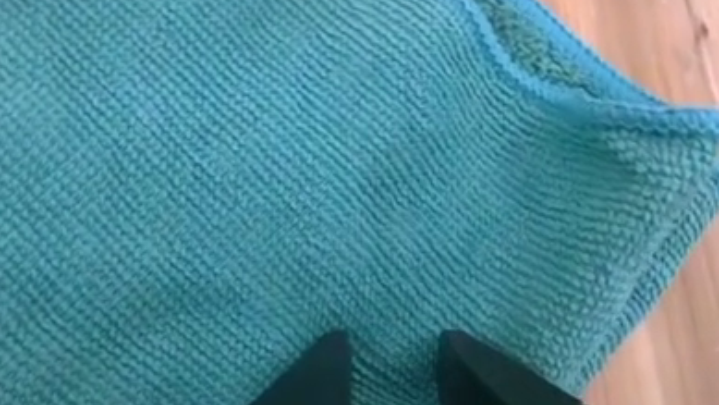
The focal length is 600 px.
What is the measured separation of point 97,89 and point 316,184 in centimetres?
4.5

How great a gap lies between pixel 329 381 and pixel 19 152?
2.76 inches

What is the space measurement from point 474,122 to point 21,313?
9.3 cm

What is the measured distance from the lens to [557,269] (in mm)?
118

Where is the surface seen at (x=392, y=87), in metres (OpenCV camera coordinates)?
(0.007, -0.023, 0.125)

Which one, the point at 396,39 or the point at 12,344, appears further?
the point at 396,39

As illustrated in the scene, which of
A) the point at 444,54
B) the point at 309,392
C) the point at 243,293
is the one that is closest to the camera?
the point at 309,392

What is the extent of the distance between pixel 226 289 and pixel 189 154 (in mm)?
27

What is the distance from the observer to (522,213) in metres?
0.123

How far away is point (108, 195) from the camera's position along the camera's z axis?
107 millimetres

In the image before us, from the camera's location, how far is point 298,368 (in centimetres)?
8.5

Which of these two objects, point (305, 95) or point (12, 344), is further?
point (305, 95)

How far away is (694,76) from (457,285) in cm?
9.0

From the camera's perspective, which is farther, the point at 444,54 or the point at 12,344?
the point at 444,54

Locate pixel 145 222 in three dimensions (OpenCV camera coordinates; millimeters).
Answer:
(-39, 4, 107)

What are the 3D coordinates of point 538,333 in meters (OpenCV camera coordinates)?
(0.034, 0.025, 0.113)

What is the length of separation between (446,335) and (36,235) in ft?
0.240

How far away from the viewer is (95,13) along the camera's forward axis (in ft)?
0.386

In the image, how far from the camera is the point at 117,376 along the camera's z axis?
98mm

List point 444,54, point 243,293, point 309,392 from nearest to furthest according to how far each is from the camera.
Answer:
point 309,392
point 243,293
point 444,54

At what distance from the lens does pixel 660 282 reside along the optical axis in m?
0.123

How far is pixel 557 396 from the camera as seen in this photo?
76mm

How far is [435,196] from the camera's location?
121 mm
